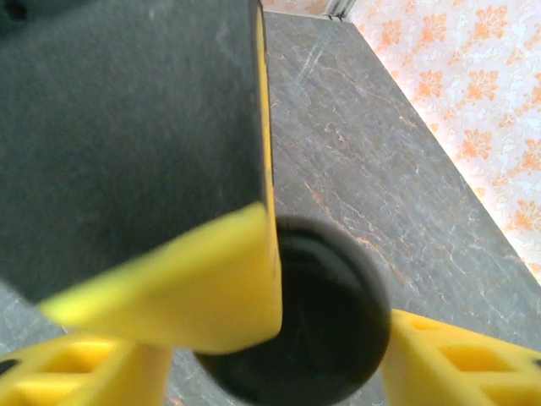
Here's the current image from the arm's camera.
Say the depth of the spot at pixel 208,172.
It's 4.5 cm away.
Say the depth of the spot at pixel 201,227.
It's 4.6 cm away.
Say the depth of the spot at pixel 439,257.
It's 43.9 cm away.
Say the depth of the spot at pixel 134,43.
It's 4.3 cm away.
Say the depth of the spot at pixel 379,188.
It's 46.5 cm away.
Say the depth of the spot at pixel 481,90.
It's 54.0 cm away.
